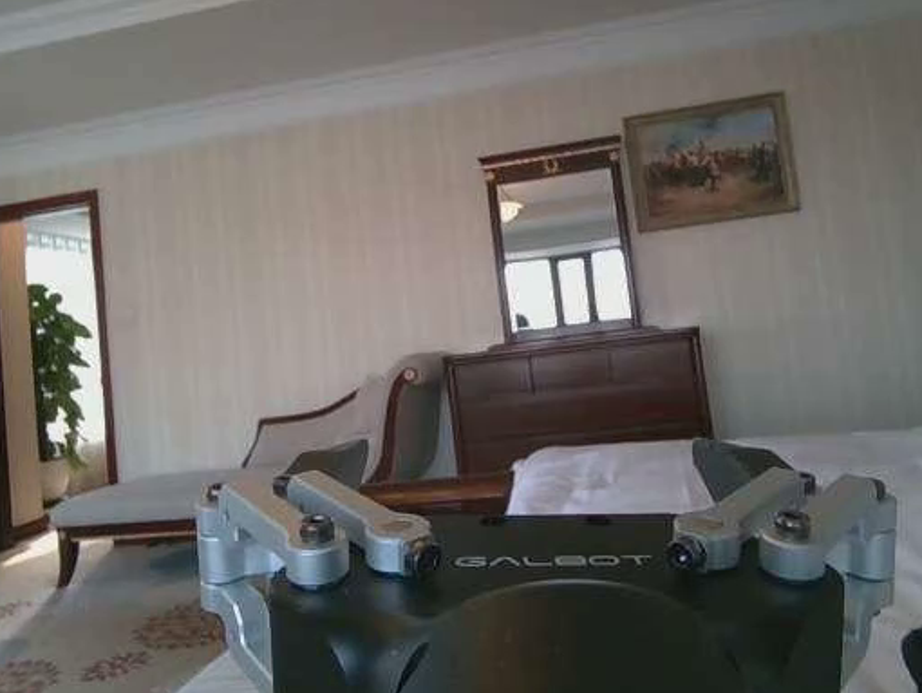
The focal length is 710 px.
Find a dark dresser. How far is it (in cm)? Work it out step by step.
Position in the image: (617, 388)
Edge pixels: (452, 414), (705, 381)
Apparent size = √((705 − 452)² + (414 − 381)²) = 255 px
Physical size ≈ 111.7 cm
Depth = focal length × physical size ÷ apparent size = 710 × 111.7 ÷ 255 = 311.0 cm
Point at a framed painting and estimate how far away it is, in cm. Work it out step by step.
Position in the image: (709, 163)
Edge pixels: (632, 173), (791, 151)
Apparent size = √((791 − 632)² + (173 − 151)²) = 161 px
Physical size ≈ 77.5 cm
Depth = focal length × physical size ÷ apparent size = 710 × 77.5 ÷ 161 = 341.8 cm
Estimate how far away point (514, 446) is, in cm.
316.4
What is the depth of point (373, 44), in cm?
353.5
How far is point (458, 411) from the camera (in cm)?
321.9
